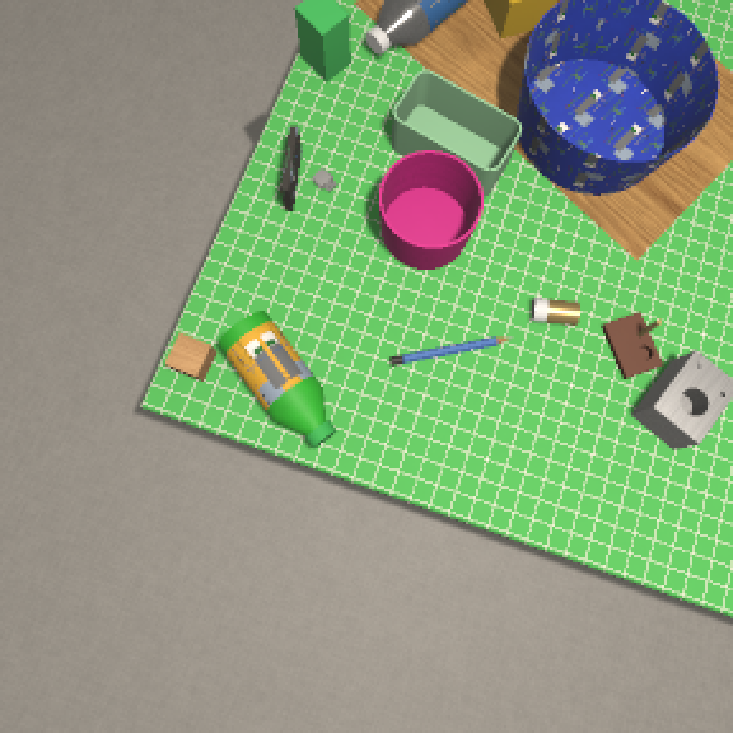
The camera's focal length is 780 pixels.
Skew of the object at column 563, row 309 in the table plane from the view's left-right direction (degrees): 6
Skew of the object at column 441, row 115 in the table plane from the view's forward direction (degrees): 60
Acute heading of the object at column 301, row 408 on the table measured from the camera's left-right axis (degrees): 53
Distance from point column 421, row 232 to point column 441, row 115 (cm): 15
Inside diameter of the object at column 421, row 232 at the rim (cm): 10
